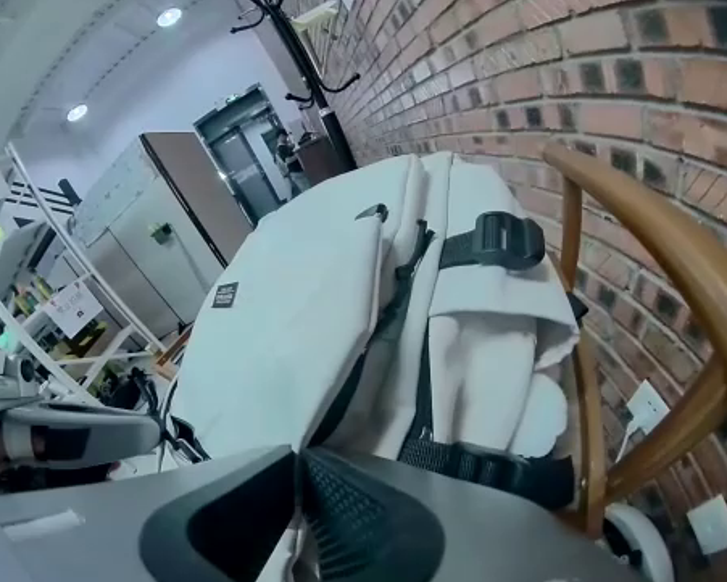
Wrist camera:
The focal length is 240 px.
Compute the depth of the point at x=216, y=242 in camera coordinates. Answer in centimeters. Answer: It's 203.6 centimeters away.
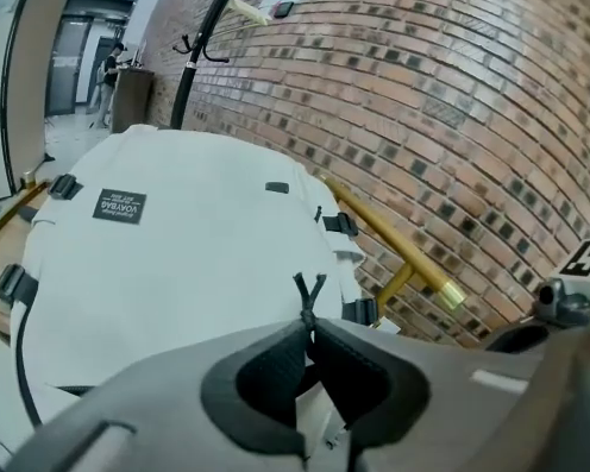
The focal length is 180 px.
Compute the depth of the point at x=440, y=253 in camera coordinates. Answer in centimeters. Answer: It's 45.1 centimeters away.
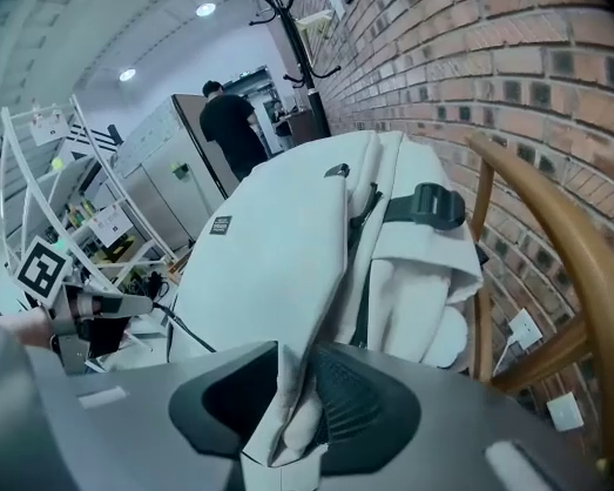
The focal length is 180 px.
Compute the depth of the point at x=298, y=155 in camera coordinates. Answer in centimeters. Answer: It's 23.6 centimeters away.
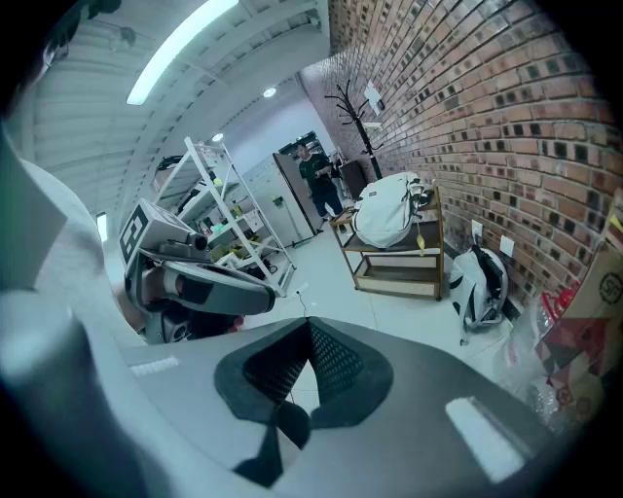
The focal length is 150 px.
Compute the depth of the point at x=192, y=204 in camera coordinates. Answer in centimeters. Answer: It's 127.8 centimeters away.
